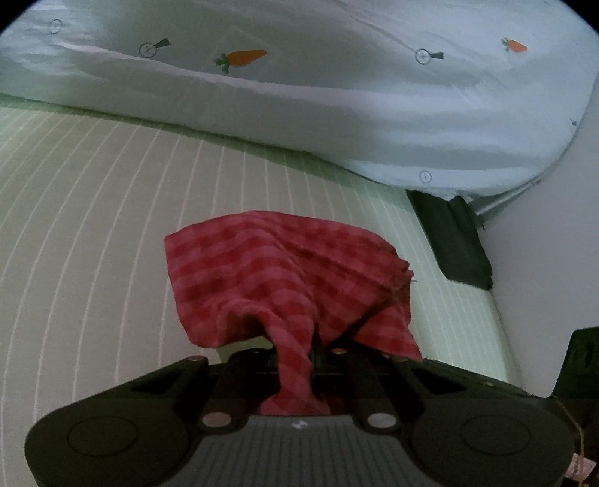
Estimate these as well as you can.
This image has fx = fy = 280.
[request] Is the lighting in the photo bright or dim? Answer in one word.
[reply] Dim
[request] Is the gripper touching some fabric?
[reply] Yes, the gripper is touching a piece of red checked fabric.
[request] i need the depth for the point at 220,412
(Unit: centimetres)
[reply] 6.2 centimeters
[request] The pale green striped mattress at 94,225 and the point at 265,130: which is further from the camera?
[reply] the point at 265,130
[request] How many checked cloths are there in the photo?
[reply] Just one
